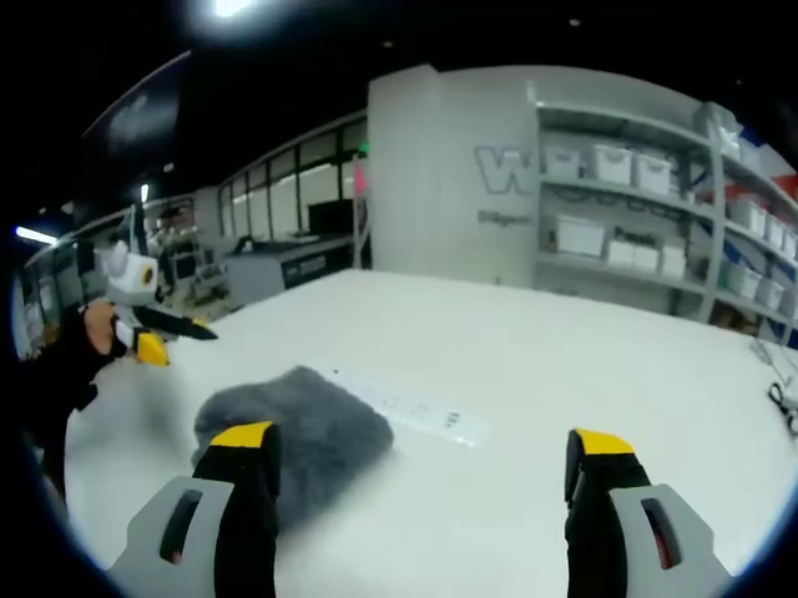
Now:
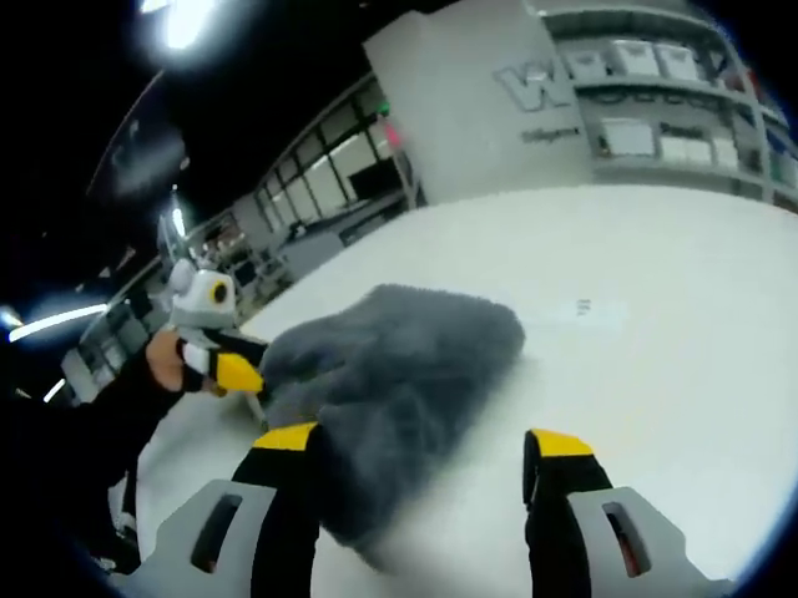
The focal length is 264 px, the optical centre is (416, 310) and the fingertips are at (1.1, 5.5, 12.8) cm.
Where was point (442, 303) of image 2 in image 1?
[339, 400]
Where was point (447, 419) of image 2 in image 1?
[328, 487]
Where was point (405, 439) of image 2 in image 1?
[300, 491]
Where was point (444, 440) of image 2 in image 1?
[324, 497]
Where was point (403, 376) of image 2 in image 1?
[302, 452]
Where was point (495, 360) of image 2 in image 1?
[365, 454]
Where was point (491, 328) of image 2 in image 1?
[368, 431]
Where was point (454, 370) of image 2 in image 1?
[336, 455]
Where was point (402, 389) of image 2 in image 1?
[301, 460]
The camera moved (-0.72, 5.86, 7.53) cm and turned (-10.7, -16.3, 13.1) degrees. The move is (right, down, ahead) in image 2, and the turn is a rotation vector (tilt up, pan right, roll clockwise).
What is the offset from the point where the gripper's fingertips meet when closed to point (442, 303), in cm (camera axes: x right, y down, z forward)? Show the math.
Same point in image 1: (339, 400)
Lens distortion: too large to triangulate
Depth ≈ 20.0 cm
Right of the camera = (x - centre x) × depth / focal length = (442 - 416) × 20.0 / 264 = 2.0 cm
Down from the camera = (y - centre y) × depth / focal length = (303 - 310) × 20.0 / 264 = -0.5 cm
Offset = (right, down, depth) - fingertips = (2.0, -0.5, 20.0) - (1.1, 5.5, 12.8) = (0.9, -6.0, 7.2) cm
Between the fingers? no
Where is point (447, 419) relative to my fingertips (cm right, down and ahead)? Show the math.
Same point in image 1: (328, 487)
Lens distortion: too large to triangulate
Depth ≈ 14.1 cm
Right of the camera ≈ 1.7 cm
Down from the camera ≈ 6.2 cm
Offset = (right, down, depth) - fingertips = (1.7, 6.2, 14.1) - (1.1, 5.5, 12.8) = (0.6, 0.7, 1.3) cm
Between the fingers? maybe
